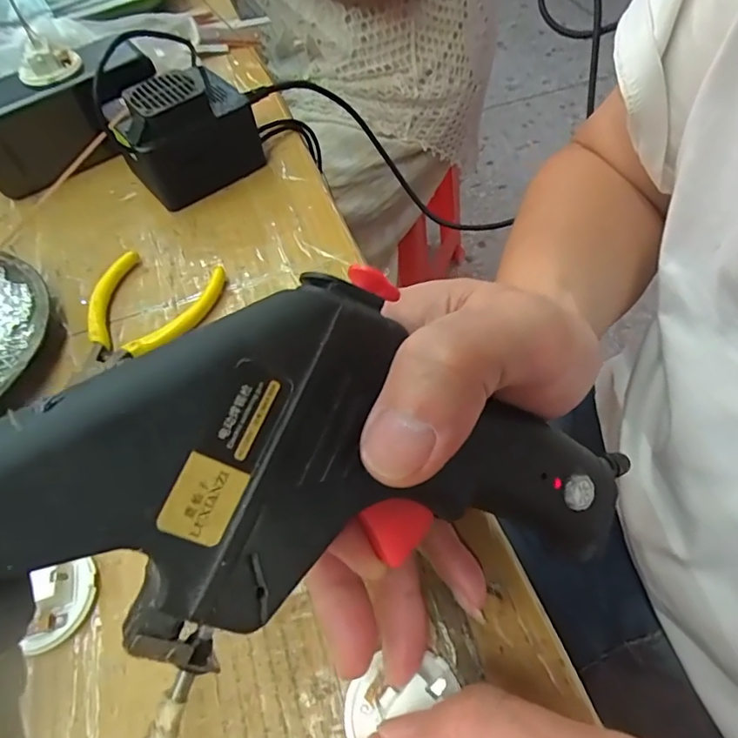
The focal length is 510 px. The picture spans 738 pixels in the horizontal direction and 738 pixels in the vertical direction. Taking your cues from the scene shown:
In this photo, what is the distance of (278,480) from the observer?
11.7 cm

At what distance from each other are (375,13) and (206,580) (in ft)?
2.44

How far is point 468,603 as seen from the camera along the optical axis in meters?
0.17

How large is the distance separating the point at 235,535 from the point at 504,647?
0.389 ft

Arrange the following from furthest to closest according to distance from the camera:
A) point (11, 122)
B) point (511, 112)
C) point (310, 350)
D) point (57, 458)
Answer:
point (511, 112), point (11, 122), point (310, 350), point (57, 458)

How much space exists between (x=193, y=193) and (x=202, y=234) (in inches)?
1.31

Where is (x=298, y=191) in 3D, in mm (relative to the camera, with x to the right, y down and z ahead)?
(-46, -116, 332)

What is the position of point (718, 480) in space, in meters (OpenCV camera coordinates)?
(0.173, 0.055, 0.252)

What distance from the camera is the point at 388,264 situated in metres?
0.93

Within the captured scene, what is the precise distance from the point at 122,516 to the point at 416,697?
11.2 centimetres

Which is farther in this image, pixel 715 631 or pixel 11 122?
pixel 11 122

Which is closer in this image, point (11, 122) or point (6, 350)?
point (6, 350)

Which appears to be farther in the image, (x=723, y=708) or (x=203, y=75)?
(x=203, y=75)

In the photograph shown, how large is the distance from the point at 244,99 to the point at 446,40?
0.53 meters

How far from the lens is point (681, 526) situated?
266 millimetres

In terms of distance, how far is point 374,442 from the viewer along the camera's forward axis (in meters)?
0.12

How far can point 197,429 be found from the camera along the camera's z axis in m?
0.11

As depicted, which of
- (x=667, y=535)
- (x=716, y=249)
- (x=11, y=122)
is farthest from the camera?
(x=11, y=122)

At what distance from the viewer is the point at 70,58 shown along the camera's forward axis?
322mm

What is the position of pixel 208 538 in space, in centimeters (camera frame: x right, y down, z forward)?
(-3.5, 3.7, 11.0)

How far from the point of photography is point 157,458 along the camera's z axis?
105 millimetres

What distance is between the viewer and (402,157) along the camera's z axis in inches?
29.19

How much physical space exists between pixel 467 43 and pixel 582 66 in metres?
1.51
